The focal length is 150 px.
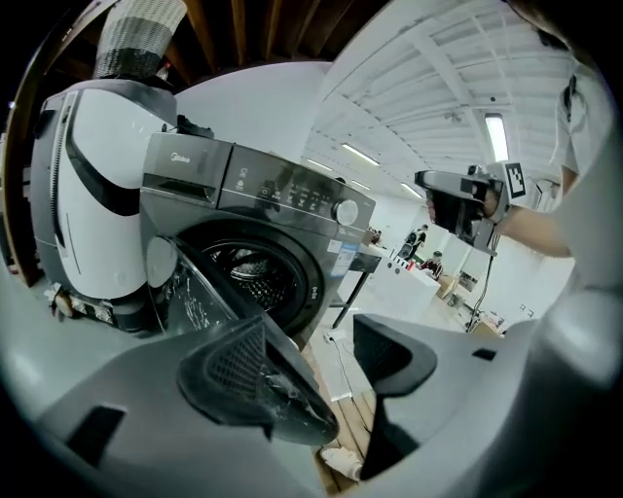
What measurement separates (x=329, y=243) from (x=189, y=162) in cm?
37.0

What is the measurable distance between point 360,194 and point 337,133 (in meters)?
4.11

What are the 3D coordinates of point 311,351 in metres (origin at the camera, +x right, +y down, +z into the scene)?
(0.016, 0.894, 1.096)

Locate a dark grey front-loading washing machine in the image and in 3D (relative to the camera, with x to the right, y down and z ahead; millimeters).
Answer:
[283,195], at (-57, -111, 305)

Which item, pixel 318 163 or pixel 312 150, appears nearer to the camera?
pixel 312 150

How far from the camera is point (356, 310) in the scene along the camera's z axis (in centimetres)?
182.7

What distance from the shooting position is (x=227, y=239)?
302 millimetres

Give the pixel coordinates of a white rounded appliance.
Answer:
(89, 195)

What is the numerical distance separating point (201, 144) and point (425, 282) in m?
2.94

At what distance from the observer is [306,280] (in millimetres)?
425

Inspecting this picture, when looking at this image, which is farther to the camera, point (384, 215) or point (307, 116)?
point (384, 215)

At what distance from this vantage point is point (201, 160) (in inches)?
8.90

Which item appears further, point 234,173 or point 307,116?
point 307,116

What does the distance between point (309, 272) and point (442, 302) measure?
16.645 ft

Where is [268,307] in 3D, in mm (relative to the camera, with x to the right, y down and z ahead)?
(-159, 231, 521)

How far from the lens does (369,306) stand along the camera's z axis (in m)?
2.07

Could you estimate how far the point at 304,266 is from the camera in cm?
39.7

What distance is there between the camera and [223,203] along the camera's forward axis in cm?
27.3

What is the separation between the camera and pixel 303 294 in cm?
44.6
